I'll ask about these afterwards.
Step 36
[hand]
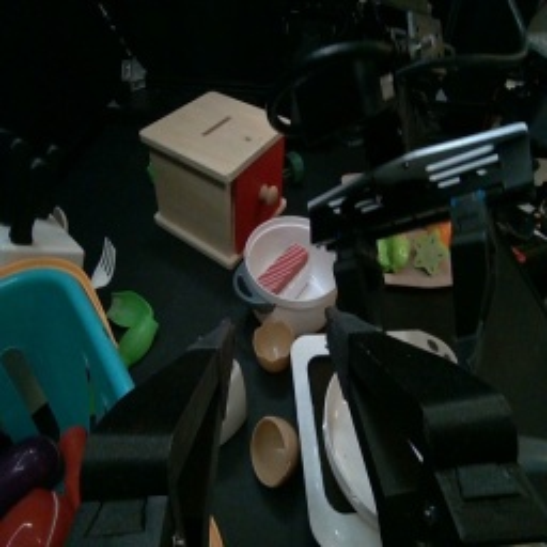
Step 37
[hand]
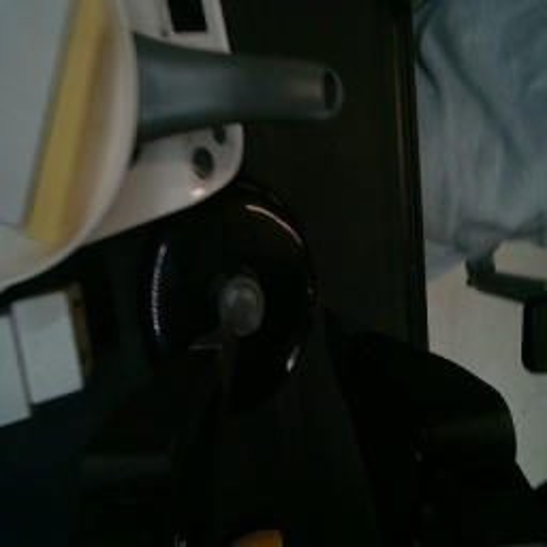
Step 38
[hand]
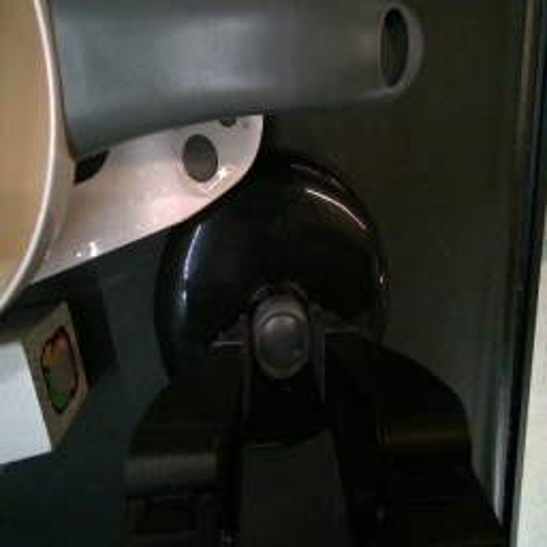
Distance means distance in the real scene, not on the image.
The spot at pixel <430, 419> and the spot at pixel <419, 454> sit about 0.006 meters from each other.
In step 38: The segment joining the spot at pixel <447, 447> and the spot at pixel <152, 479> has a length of 0.062 meters.
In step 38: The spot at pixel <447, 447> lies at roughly 0.071 meters from the camera.
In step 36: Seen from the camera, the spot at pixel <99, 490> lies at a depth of 0.069 meters.
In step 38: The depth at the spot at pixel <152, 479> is 0.069 meters.
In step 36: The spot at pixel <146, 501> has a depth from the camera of 0.069 meters.
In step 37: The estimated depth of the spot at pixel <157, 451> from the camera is 0.070 meters.
